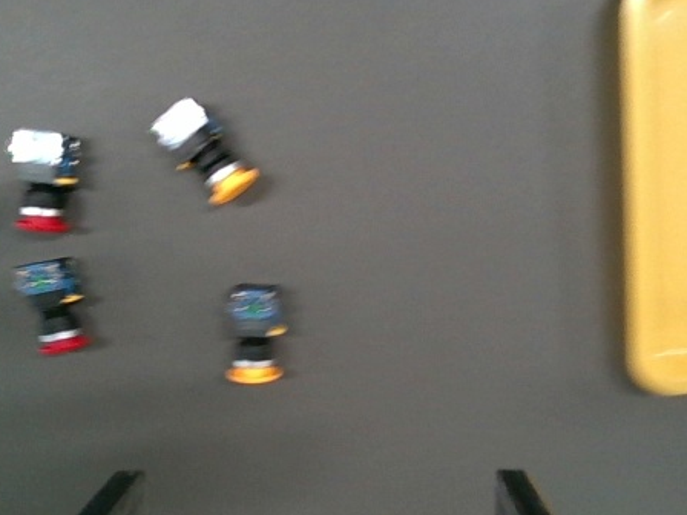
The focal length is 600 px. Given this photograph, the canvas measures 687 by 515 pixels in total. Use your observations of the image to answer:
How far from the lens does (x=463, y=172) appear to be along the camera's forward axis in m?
0.476

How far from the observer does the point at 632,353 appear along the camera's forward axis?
47.5 centimetres

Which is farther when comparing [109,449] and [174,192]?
[109,449]

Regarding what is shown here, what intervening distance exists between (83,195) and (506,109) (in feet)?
1.143

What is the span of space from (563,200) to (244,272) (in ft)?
0.874

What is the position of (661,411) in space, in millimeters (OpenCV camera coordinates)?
(275, 133, 502)

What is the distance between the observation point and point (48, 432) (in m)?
0.527

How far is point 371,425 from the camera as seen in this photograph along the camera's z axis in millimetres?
515

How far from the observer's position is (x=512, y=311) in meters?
0.493

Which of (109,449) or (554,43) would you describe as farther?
(109,449)

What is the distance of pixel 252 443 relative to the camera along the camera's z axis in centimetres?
52.1

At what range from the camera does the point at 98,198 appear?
1.613ft

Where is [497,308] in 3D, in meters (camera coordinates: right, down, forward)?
(0.129, 0.043, 0.493)

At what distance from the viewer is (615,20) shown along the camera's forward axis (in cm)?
45.2

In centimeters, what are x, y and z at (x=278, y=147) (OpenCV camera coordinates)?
(-5.2, -8.7, 47.9)

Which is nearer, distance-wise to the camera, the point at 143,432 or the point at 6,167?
the point at 6,167

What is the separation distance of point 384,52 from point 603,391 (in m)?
0.336

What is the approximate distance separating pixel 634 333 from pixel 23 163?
49.7cm

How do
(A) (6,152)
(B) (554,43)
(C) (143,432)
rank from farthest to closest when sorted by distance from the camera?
(C) (143,432) > (A) (6,152) > (B) (554,43)

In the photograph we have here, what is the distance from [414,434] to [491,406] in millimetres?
71

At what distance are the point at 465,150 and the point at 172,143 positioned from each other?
22.6 centimetres

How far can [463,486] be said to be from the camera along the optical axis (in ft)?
1.708

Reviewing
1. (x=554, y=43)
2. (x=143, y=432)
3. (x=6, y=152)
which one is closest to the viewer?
(x=554, y=43)
